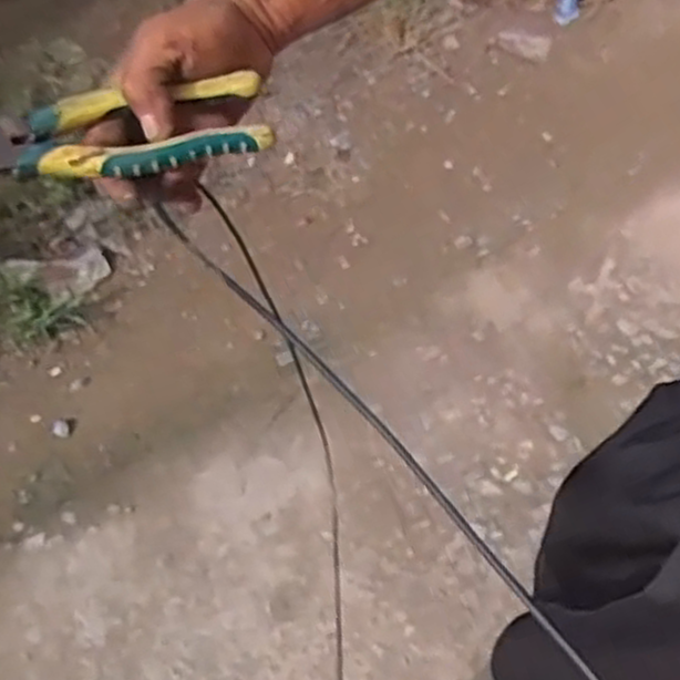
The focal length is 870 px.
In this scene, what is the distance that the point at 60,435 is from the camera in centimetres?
155.6

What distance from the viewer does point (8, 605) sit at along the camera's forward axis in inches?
54.08

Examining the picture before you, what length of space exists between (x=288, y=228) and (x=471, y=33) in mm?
745

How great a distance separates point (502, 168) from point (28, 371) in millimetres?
1082

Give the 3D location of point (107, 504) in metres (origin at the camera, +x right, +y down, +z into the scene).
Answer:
(-0.396, 0.279, 1.488)

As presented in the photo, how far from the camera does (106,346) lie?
1661 mm

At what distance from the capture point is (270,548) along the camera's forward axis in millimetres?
1414

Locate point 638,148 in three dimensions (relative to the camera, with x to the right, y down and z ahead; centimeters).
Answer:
(68.4, -43.9, 198.6)

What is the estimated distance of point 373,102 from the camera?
197.8 cm

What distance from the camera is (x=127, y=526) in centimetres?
147.6

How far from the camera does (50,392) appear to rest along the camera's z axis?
1.608m

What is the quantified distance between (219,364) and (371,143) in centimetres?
63.2

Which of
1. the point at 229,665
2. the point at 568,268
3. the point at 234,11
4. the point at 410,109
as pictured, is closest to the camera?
the point at 234,11

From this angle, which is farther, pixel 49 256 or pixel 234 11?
pixel 49 256

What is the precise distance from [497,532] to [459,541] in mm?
64

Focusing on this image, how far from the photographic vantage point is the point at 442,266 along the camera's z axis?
175.5 cm

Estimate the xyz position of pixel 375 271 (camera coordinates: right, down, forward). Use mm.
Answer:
(72, -138, 1748)

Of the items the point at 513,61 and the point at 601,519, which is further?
the point at 513,61

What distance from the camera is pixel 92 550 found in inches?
57.40

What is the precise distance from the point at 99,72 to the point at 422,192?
0.824m

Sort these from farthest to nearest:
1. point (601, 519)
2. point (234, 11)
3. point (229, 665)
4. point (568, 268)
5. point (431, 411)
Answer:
1. point (568, 268)
2. point (431, 411)
3. point (229, 665)
4. point (601, 519)
5. point (234, 11)

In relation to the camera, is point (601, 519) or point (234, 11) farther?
point (601, 519)

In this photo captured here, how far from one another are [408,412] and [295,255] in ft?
1.353
